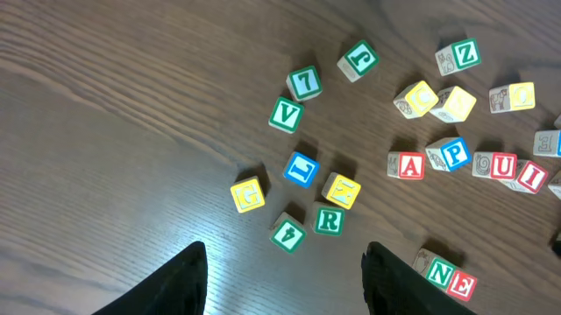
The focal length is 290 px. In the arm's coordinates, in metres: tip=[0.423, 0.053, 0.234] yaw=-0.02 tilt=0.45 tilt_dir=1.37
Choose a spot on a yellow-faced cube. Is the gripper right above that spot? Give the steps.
Yellow-faced cube: at (246, 191)
Spot straight below the gripper: (263, 183)
Offset right in the image ≈ -0.018 m
Offset up in the image ≈ -0.005 m
Image right, in the arm's axes = (cos(yaw), sin(yaw)) = (cos(-0.02), sin(-0.02)) = (1.000, -0.020)
Image up, in the arm's axes = (-sin(yaw), cos(yaw)) = (0.020, 1.000)
Move = offset right * image right + offset up * image up = -0.018 * (1.000, -0.020) + (-0.005) * (0.020, 1.000) = (-0.018, -0.005) m
Goal = tip + move = (0.423, 0.053) + (-0.018, -0.005) = (0.405, 0.048) m
Length of the move = sqrt((-0.018)^2 + (-0.005)^2) = 0.019 m
Lined up (within 0.02 m)? 0.019 < 0.02, so yes
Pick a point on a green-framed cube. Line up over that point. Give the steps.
Green-framed cube: at (302, 80)
Spot straight below the gripper: (263, 183)
Offset right in the image ≈ 0.040 m
Offset up in the image ≈ 0.115 m
Image right, in the arm's axes = (cos(yaw), sin(yaw)) = (cos(-0.02), sin(-0.02)) = (1.000, -0.020)
Image up, in the arm's axes = (-sin(yaw), cos(yaw)) = (0.020, 1.000)
Move = offset right * image right + offset up * image up = 0.040 * (1.000, -0.020) + 0.115 * (0.020, 1.000) = (0.042, 0.114) m
Goal = tip + move = (0.423, 0.053) + (0.042, 0.114) = (0.465, 0.167) m
Length of the move = sqrt(0.042^2 + 0.114^2) = 0.121 m
Lined up already (within 0.02 m)? 0.121 >= 0.02, so no
